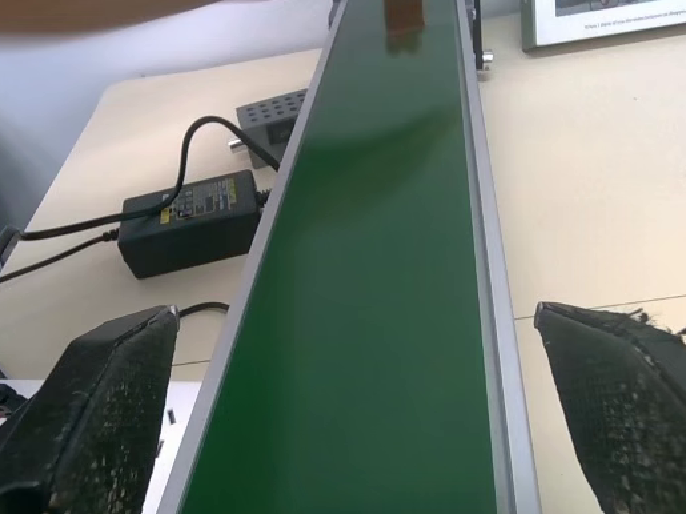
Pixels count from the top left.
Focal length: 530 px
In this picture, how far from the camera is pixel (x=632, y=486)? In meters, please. 0.074 m.
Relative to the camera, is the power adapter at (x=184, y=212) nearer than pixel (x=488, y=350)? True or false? False
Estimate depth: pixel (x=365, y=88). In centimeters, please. 31.5 cm.
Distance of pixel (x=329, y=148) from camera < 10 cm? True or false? False
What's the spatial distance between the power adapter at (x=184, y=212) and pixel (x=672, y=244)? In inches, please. It comes to 11.4 in.
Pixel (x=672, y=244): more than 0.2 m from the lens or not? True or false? True
